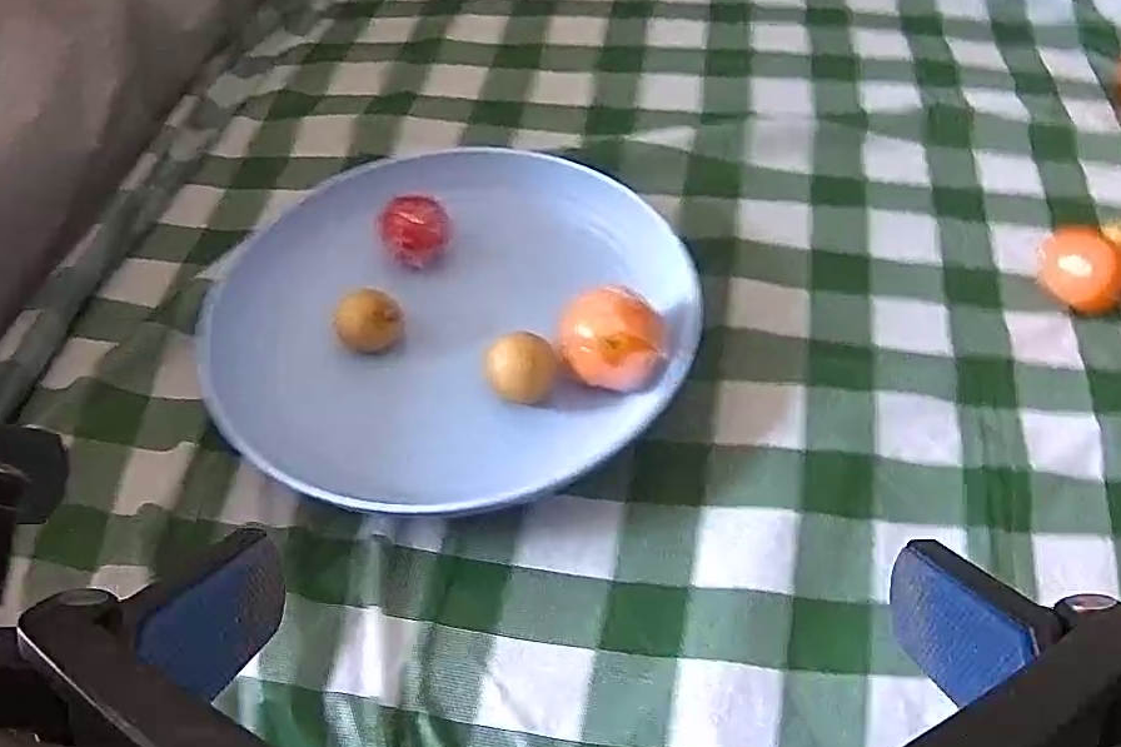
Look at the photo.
1. Do you think the larger orange fruit seen at column 613, row 335 or the red fruit seen at column 414, row 228 is closer to the camera? Format: JSON
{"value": "larger orange fruit"}
2. Set the gripper width for the larger orange fruit seen at column 613, row 335: how wide is it in centimetres? Format: JSON
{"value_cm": 4.1}
3. Please report the distance between the lens and the light blue plate. Give it in centimetres. Format: JSON
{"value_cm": 34.1}
